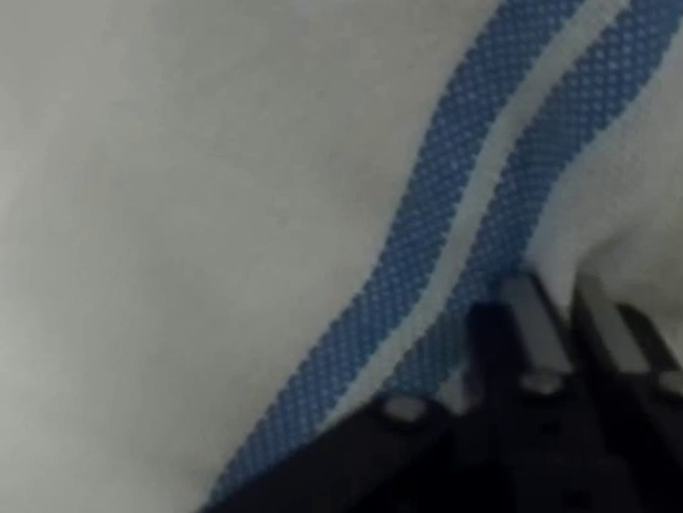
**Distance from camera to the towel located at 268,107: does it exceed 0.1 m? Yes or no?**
yes

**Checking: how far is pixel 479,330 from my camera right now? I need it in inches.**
6.3 in

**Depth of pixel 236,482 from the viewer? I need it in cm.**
18.3 cm

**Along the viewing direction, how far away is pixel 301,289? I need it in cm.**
17.4 cm

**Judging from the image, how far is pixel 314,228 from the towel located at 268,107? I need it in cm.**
2.3 cm

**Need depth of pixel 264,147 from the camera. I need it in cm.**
16.9 cm

